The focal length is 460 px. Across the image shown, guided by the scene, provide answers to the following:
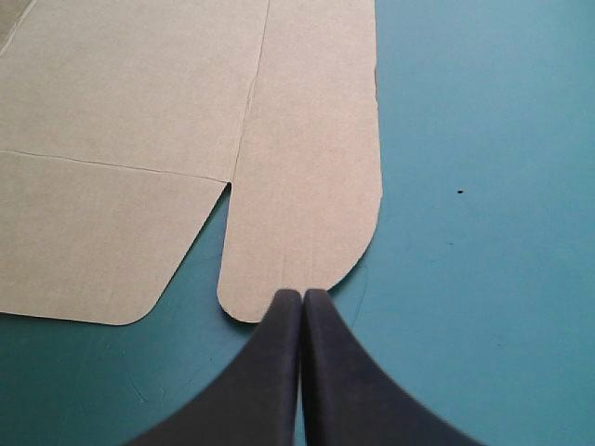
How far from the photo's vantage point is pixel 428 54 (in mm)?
329

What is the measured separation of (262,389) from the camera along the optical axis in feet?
0.24

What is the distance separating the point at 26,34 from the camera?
30.9 cm

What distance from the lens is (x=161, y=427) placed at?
6.2cm

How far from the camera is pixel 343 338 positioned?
0.302ft

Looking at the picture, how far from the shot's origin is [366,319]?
21.7cm

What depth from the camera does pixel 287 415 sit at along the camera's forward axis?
6.7 centimetres

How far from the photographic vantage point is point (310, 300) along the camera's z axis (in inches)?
4.30

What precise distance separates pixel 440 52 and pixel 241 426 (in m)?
0.32

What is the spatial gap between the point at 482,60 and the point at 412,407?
306 millimetres

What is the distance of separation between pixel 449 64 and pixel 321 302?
10.40 inches

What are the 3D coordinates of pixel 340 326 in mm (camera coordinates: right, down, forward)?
(9, 27, 97)

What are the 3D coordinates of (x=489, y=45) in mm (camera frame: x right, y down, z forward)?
(140, -114, 337)

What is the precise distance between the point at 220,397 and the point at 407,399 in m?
0.03

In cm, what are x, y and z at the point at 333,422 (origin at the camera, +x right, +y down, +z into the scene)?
(0.5, 3.1, 6.5)

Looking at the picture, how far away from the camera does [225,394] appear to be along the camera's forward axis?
0.237ft
